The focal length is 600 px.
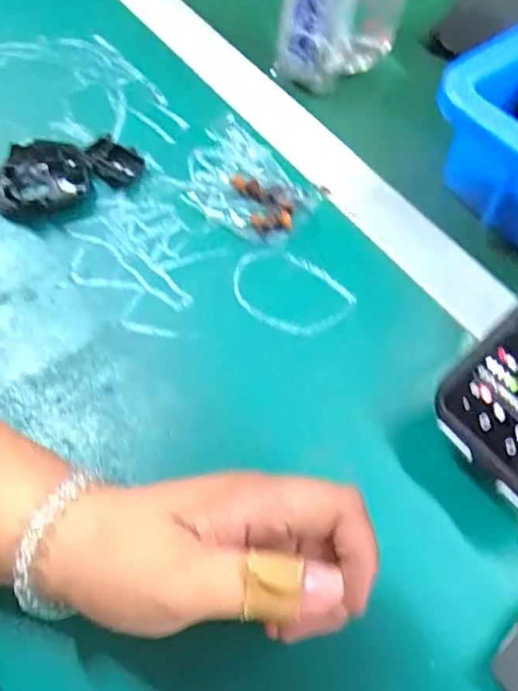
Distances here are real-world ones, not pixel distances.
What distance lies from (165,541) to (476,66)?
304mm

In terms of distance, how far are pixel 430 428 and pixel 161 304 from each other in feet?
0.529

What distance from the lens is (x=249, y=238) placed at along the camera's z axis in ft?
1.190

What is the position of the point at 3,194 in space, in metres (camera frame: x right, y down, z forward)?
(-0.159, -0.094, 0.368)

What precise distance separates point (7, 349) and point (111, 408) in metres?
0.070

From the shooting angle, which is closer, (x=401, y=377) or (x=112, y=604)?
(x=112, y=604)

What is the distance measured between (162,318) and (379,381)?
12.5cm

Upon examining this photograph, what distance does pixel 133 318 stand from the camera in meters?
0.341

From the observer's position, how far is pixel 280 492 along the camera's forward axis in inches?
8.90

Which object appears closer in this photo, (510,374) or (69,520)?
(69,520)

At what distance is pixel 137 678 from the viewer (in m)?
0.263

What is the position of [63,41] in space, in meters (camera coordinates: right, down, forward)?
(-0.147, -0.228, 0.440)

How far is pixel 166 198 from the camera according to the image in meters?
0.378

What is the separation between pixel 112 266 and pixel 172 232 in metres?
0.043

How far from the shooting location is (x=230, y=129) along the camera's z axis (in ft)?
1.194

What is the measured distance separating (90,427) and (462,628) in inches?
7.86

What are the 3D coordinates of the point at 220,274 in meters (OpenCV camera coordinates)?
(-0.023, -0.042, 0.354)

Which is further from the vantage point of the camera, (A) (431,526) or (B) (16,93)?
(B) (16,93)

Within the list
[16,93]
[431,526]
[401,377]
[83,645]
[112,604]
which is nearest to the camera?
[112,604]

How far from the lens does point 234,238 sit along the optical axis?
36.4cm

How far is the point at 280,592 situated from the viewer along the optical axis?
19.9 centimetres

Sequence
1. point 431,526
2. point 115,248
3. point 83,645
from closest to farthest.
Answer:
1. point 83,645
2. point 431,526
3. point 115,248

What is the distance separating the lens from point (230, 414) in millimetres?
317
